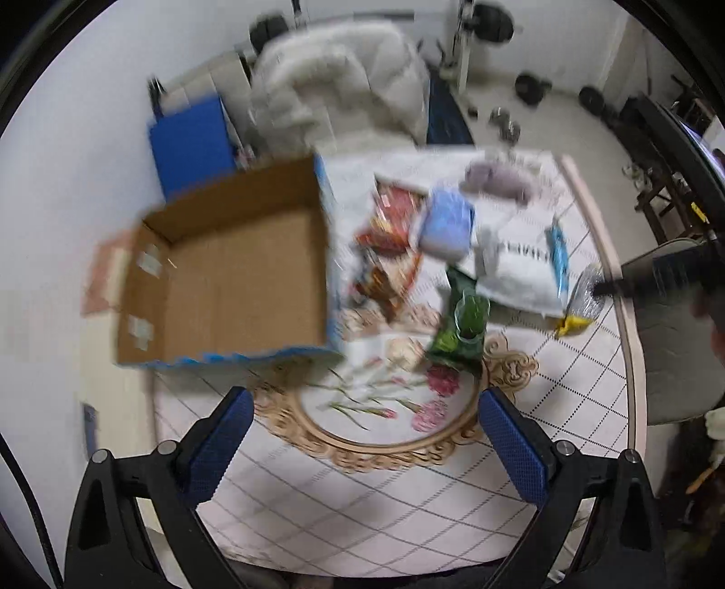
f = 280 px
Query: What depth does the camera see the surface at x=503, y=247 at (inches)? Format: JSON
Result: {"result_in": 12.3}
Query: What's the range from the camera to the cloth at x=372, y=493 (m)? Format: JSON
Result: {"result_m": 0.295}
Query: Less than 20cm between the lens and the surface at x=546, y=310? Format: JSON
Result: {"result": false}
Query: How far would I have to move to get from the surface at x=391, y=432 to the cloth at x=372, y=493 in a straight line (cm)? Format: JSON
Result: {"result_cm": 8.8}
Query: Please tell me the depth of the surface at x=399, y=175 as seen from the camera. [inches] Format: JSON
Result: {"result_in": 16.5}
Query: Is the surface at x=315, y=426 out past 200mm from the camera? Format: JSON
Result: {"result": true}
